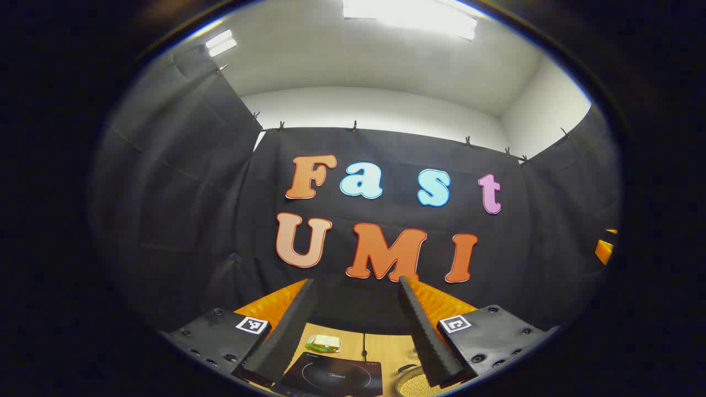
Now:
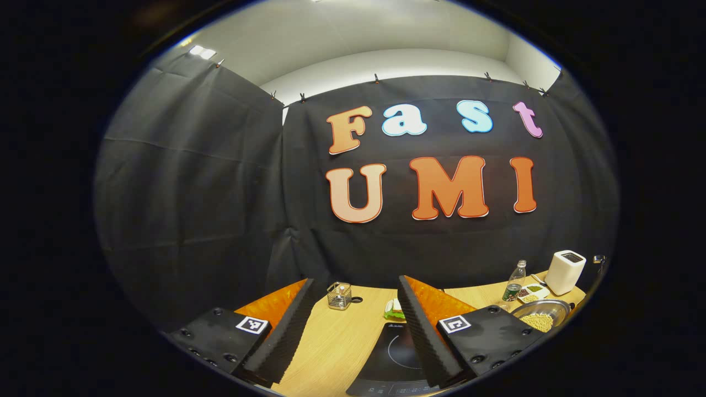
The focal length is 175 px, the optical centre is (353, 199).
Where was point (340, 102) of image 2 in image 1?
[311, 143]
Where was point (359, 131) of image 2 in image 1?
[319, 181]
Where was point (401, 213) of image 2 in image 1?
[337, 267]
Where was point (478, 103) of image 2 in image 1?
[442, 174]
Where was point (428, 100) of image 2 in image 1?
[394, 163]
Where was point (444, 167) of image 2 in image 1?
[385, 236]
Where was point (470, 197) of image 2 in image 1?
[402, 266]
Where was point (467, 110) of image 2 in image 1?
[428, 181]
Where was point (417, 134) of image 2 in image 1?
[370, 198]
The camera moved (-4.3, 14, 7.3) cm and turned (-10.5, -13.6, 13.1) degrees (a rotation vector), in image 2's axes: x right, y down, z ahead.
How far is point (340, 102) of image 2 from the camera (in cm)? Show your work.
Same point in image 1: (311, 143)
Lens distortion: too large to triangulate
Estimated depth ≈ 95.4 cm
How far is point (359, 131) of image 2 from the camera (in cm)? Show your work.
Same point in image 1: (319, 181)
Lens distortion: too large to triangulate
Estimated depth ≈ 86.4 cm
